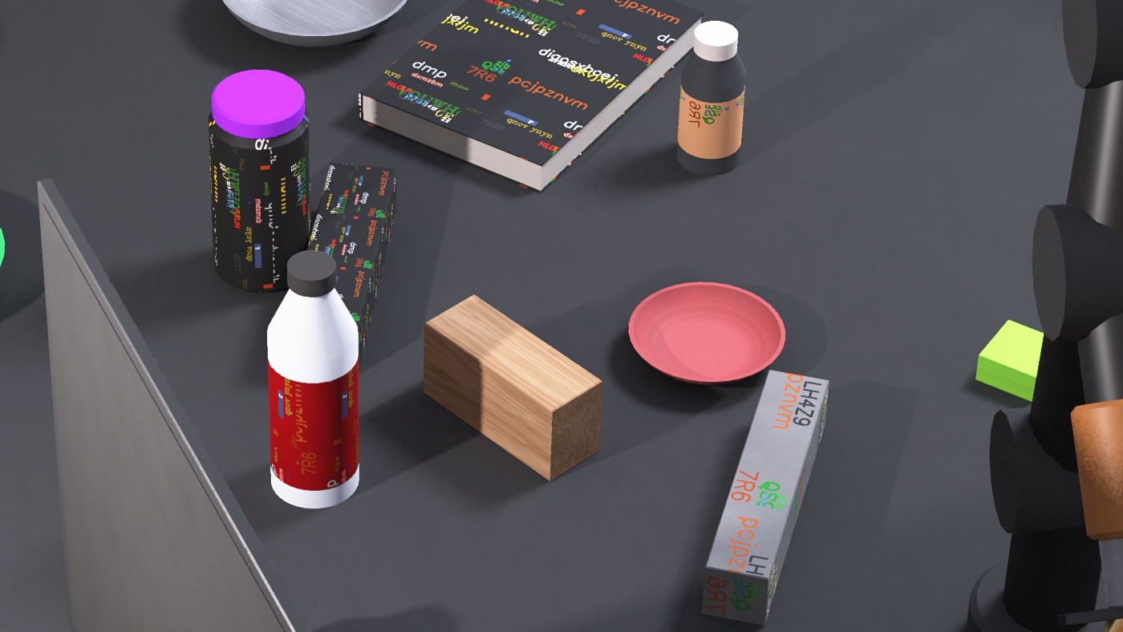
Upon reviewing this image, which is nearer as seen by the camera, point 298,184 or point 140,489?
point 140,489

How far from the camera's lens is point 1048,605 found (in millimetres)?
2314

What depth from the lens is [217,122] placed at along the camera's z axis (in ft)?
8.33

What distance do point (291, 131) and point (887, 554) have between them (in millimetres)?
481

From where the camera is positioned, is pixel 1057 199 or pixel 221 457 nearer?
pixel 221 457

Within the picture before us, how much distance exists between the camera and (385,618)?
2.37 meters

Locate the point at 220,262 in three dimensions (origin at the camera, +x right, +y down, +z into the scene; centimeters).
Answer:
(-22.9, -3.6, 260.8)

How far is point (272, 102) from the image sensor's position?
8.328 ft

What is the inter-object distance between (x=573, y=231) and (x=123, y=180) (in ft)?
1.04

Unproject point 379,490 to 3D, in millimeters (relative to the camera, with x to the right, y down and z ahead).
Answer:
(-116, 111, 2464)

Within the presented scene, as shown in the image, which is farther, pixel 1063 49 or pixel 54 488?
pixel 1063 49

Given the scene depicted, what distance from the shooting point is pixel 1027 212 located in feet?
8.89

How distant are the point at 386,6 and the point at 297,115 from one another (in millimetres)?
343

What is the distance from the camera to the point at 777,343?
100.83 inches

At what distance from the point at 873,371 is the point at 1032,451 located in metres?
0.34

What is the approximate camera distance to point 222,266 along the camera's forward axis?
260.8cm

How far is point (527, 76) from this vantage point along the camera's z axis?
2.77 metres
